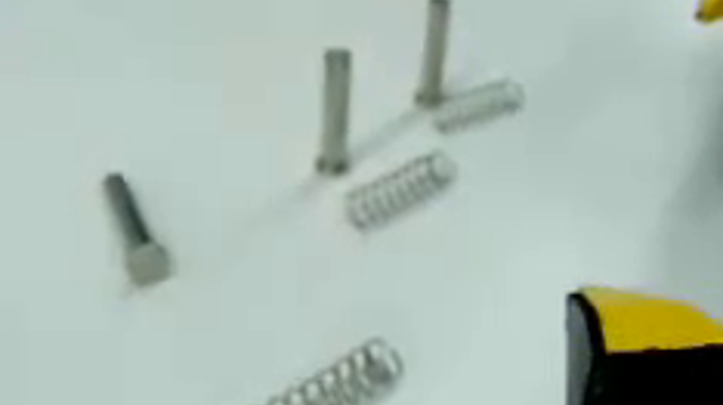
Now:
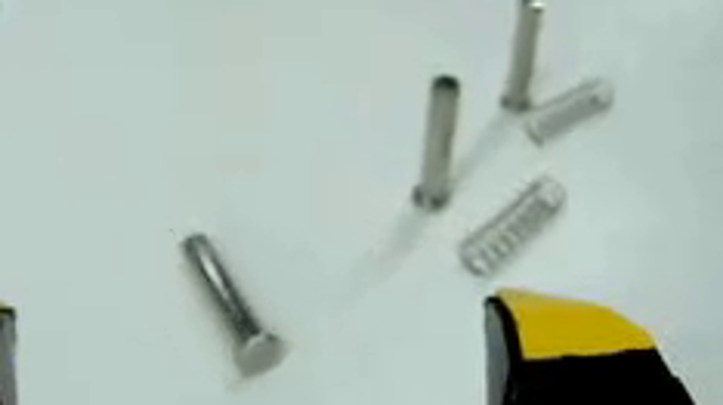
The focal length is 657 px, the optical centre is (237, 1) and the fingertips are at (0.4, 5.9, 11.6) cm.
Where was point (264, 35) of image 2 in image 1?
[209, 37]
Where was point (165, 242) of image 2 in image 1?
[90, 184]
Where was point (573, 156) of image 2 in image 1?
[472, 140]
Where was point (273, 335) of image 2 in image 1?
[165, 251]
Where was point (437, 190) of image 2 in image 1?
[336, 158]
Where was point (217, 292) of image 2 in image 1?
[125, 220]
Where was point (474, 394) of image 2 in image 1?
[383, 333]
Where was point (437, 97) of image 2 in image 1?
[331, 71]
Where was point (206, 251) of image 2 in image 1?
[121, 188]
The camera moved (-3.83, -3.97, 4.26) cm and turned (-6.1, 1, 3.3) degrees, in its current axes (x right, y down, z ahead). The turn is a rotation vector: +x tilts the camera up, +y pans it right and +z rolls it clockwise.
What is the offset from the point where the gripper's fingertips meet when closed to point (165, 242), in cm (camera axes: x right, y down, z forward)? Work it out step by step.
In image 1: (90, 184)
Lens distortion: small
Corrected for the turn = (90, 184) rotated by (6.1, -1, -3.3) degrees = (90, 119)
Disparity in y = 119 - 242 = -123 px
Pixels from centre = 119 - 1 = 118 px
Depth = (focal length * move down - pixels from centre * move ahead) / disparity = (657 * (-3.97) - 118 * 4.26) / (-123) = (-2608.29 - 502.68) / (-123) = -3110.97 / (-123) = 25.3 cm
Right of the camera ~ -2.9 cm
Down from the camera ~ 9.8 cm
From the fingertips = (right, down, depth) - fingertips = (-2.9, 9.8, 25.3) - (0.4, 5.9, 11.6) = (-3.3, 3.9, 13.7) cm
Would closing now pinch that exact spot? no
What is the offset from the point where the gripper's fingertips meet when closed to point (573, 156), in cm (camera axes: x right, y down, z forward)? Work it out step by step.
In image 1: (472, 140)
Lens distortion: too large to triangulate
Depth ~ 26.0 cm
Right of the camera ~ 15.0 cm
Down from the camera ~ 6.9 cm
From the fingertips = (right, down, depth) - fingertips = (15.0, 6.9, 26.0) - (0.4, 5.9, 11.6) = (14.6, 1.0, 14.4) cm
Would closing now pinch that exact spot? no
